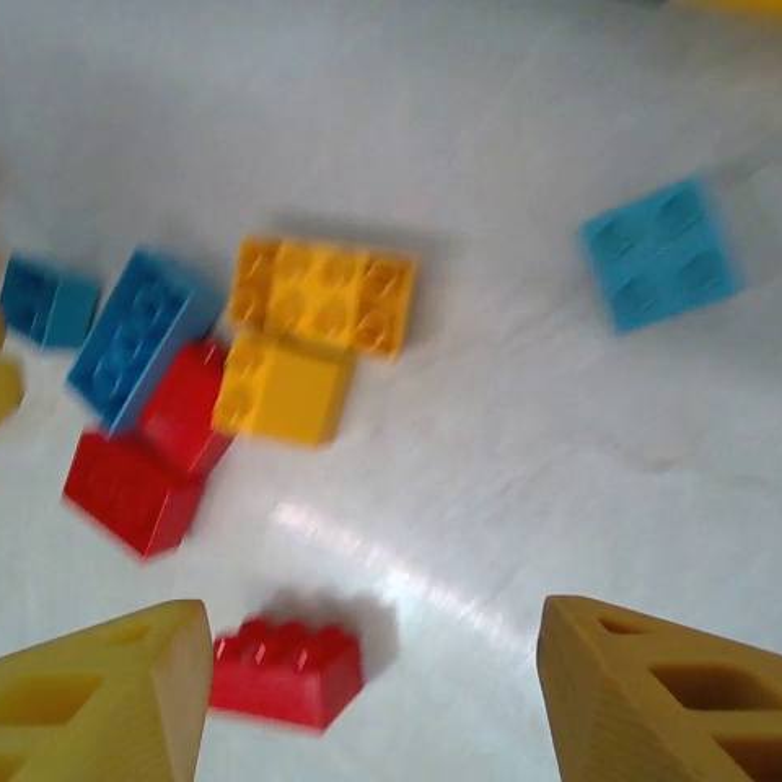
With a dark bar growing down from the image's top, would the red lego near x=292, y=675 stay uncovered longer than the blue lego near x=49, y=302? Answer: yes
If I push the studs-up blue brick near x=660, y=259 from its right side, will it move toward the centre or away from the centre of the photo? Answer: toward the centre
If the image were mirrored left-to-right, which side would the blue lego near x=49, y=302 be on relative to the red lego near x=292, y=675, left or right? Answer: right
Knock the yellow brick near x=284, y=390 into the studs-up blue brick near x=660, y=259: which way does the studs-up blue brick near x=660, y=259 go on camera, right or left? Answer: right
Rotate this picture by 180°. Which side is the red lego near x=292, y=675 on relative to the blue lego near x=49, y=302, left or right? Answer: left
